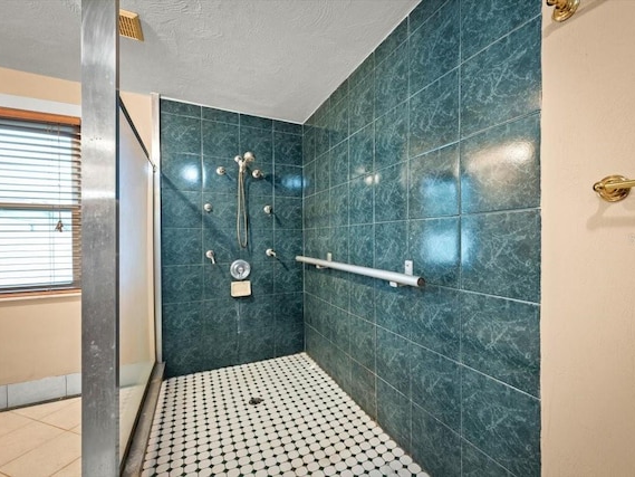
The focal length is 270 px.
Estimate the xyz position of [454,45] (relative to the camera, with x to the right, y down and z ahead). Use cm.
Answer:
(48, -68, 94)

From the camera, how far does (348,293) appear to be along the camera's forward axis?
65.8 inches

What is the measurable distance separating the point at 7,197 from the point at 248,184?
1.41 metres

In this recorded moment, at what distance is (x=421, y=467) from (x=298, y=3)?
2007 mm

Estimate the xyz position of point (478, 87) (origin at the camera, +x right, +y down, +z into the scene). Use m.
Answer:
(0.52, -0.48, 0.85)

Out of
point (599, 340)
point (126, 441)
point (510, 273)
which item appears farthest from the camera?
point (126, 441)

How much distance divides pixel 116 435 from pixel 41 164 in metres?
1.82

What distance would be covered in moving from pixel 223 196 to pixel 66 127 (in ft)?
3.37

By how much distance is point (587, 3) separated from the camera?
598mm

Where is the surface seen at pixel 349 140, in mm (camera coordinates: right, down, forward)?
(201, -593, 1643)

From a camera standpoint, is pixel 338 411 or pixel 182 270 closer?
pixel 338 411

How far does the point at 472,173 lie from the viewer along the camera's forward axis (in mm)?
874

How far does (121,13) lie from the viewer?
47.7 inches

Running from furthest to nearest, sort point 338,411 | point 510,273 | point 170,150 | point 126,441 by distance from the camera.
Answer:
point 170,150
point 338,411
point 126,441
point 510,273

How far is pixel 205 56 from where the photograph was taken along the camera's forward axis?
4.99 feet

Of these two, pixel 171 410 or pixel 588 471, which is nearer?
pixel 588 471

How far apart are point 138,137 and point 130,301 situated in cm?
80

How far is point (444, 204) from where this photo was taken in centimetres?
99

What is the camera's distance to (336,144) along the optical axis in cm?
180

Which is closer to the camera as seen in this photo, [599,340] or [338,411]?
[599,340]

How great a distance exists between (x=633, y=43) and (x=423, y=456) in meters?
1.44

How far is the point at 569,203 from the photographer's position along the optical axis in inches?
24.8

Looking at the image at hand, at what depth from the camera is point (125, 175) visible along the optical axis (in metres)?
1.17
